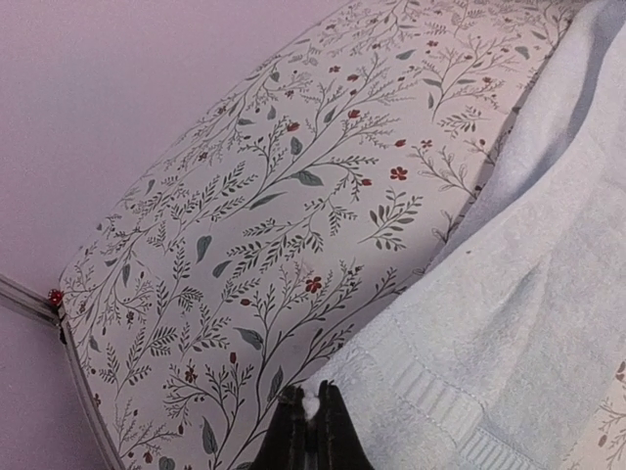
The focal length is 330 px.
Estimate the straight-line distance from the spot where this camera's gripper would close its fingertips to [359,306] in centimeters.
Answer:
16.0

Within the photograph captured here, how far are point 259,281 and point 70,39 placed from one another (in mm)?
370

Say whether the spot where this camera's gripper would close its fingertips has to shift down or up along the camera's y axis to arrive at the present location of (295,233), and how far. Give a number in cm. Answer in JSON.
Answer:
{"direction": "up", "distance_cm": 4.9}

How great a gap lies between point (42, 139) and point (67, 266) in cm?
20.0

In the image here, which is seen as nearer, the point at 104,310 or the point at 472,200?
the point at 472,200

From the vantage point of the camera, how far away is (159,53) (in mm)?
379

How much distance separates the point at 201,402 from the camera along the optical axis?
249 mm

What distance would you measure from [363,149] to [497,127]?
5.51 inches

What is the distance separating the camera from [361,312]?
0.808 feet

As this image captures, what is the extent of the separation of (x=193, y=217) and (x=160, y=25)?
267mm

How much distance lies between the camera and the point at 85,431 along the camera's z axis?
305 mm

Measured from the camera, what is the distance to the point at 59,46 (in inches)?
11.06

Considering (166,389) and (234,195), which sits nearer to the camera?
(166,389)

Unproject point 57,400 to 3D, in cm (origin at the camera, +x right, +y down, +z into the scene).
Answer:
(-32.6, 22.0, 30.5)

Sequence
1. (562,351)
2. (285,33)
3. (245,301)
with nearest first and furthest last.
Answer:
(562,351) → (245,301) → (285,33)

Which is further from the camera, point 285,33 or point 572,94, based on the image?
point 285,33

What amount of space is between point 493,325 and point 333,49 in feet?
1.414

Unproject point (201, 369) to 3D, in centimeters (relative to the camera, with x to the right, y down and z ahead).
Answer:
(-9.6, 12.2, 26.5)

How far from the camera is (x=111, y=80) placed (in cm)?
35.3

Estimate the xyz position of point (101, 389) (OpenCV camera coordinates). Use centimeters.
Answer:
(-23.0, 17.5, 28.9)

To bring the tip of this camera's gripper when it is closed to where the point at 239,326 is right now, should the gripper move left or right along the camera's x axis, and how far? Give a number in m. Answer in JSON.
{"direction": "left", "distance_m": 0.061}

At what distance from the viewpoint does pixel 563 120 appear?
0.842 ft

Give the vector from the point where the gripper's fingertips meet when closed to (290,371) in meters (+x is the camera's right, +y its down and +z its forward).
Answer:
(-0.015, 0.057, 0.147)

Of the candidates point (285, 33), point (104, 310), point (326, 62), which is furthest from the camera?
point (285, 33)

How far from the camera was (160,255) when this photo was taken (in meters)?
0.353

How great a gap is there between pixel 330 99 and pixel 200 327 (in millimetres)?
298

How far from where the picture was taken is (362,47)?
1.409 feet
